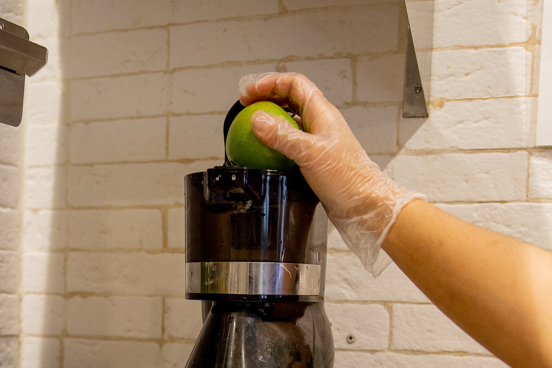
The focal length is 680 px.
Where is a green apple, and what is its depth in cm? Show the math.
Pixel: (251, 144)
Opposite edges: (250, 105), (261, 169)
Apparent size = sqrt((261 - 250)^2 + (169 - 105)^2) = 65 px
Physical size: about 6.2 cm
Depth = focal length * physical size / apparent size = 680 * 6.2 / 65 = 64.9 cm
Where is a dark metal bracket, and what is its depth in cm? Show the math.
Pixel: (412, 82)
Opposite edges: (404, 5), (416, 116)
Apparent size = sqrt((416 - 404)^2 + (116 - 5)^2) = 112 px
Physical size: about 14.4 cm
Depth = focal length * physical size / apparent size = 680 * 14.4 / 112 = 87.4 cm
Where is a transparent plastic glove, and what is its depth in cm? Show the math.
Pixel: (329, 162)
Opposite edges: (262, 74), (390, 261)
Apparent size = sqrt((390 - 262)^2 + (261 - 74)^2) = 227 px
Physical size: about 21.9 cm
Depth = focal length * physical size / apparent size = 680 * 21.9 / 227 = 65.6 cm
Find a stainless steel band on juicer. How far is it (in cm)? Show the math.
Pixel: (253, 278)
Opposite edges: (186, 276), (319, 279)
Apparent size = sqrt((319 - 186)^2 + (279 - 276)^2) = 133 px
Physical size: about 12.2 cm
Depth = focal length * physical size / apparent size = 680 * 12.2 / 133 = 62.4 cm
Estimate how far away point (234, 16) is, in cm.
95.7
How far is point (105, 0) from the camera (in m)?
1.01
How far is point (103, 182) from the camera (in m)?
0.99
